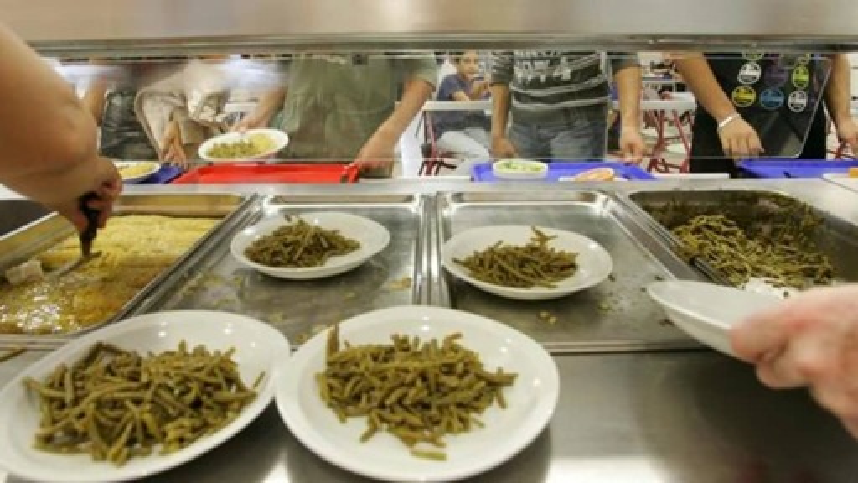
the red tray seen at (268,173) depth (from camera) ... 151.0 centimetres
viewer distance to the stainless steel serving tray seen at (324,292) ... 104.7 centimetres
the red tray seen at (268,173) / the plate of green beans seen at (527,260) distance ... 65.6 centimetres
